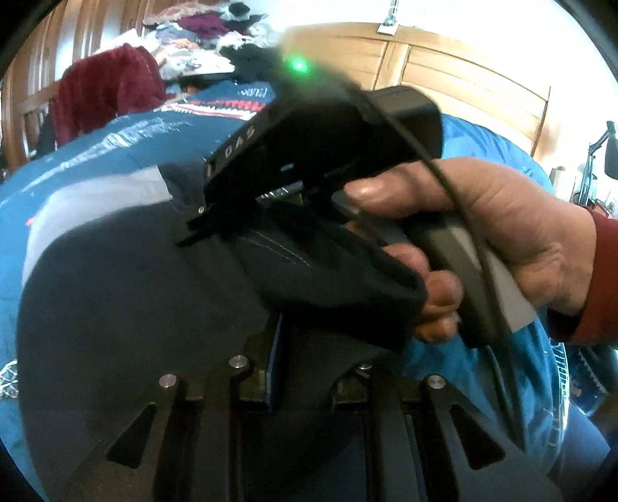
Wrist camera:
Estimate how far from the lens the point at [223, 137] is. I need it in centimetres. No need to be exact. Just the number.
39

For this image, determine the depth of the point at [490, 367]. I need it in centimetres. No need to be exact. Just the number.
15

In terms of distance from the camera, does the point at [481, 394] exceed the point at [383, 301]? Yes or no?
yes

